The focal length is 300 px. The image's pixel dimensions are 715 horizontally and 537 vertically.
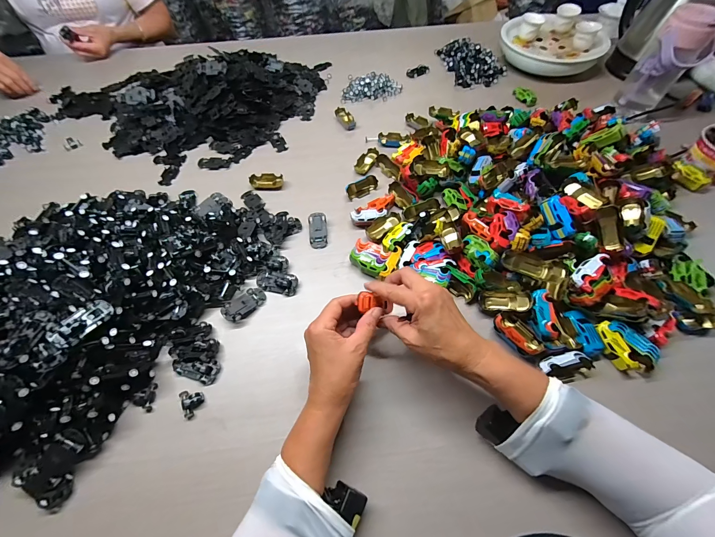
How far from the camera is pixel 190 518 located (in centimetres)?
32.7

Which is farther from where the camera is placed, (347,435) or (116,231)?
(116,231)

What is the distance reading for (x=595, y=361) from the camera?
405 millimetres

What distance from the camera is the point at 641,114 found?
2.166ft

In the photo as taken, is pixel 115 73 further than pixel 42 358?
Yes

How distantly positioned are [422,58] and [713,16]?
53.6cm

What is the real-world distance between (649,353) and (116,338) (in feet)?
2.191

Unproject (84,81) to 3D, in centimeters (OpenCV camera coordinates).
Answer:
(-72.0, -49.5, 80.1)

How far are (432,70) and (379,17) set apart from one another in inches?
53.23

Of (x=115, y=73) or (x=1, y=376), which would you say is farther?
(x=115, y=73)

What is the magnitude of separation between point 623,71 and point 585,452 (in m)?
0.879

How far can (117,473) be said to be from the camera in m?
0.354

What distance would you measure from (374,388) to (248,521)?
18.8cm

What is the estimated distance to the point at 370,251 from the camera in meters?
0.471

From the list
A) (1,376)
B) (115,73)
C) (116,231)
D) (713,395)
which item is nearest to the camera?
(1,376)

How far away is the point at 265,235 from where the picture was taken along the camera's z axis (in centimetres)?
52.3

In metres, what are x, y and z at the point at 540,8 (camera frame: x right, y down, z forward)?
(1.046, -1.485, 1.733)

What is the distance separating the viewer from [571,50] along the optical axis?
29.09 inches

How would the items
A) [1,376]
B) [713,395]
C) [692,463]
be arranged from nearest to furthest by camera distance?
[692,463] < [1,376] < [713,395]

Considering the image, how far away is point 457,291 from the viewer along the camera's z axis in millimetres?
461

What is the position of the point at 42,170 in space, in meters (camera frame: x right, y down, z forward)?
(-0.658, -0.204, 0.633)

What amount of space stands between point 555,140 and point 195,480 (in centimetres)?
72.0

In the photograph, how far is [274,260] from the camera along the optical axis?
484mm
